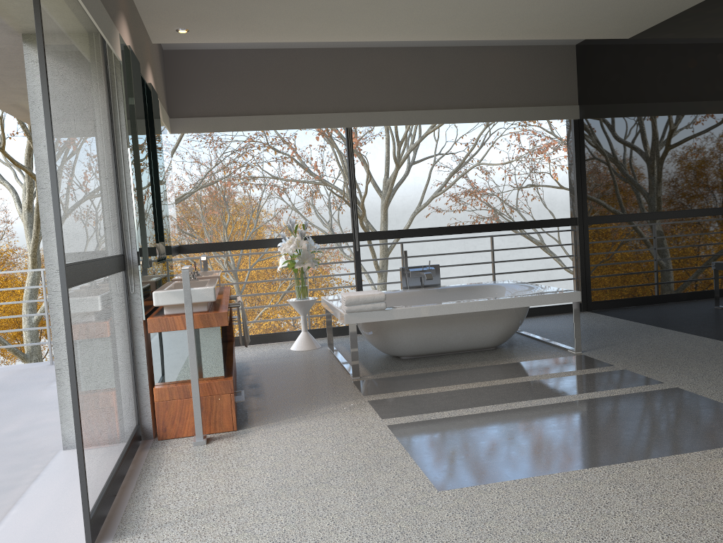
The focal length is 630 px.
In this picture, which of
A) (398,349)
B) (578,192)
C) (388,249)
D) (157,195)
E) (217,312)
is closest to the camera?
(217,312)

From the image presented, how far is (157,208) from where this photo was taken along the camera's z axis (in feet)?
15.4

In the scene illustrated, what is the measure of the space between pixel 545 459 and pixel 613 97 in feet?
15.2

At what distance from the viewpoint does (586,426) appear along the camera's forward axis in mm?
3353

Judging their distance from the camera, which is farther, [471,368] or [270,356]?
[270,356]

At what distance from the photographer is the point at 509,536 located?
2256 mm

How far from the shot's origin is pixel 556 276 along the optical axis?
9018mm

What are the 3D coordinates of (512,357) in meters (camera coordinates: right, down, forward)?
(1.23, 0.75, 5.11)

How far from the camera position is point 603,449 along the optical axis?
3.02m

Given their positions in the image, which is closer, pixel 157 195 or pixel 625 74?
pixel 157 195

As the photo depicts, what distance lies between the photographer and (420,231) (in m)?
6.77

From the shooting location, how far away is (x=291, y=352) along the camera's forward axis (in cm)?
595

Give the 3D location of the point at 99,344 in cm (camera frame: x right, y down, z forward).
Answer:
(-157, 48, 376)

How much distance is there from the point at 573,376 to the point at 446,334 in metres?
1.12

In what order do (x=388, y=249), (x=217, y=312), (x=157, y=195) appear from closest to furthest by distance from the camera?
(x=217, y=312), (x=157, y=195), (x=388, y=249)

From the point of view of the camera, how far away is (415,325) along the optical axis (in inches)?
199

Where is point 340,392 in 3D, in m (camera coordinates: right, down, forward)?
(-0.15, 0.89, 4.40)

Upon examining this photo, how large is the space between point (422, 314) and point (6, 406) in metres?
3.17

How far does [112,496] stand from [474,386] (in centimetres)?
243

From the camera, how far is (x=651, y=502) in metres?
2.45

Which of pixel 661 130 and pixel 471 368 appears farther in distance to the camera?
pixel 661 130

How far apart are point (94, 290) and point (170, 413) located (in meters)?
0.90

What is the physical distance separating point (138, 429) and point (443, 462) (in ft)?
5.70
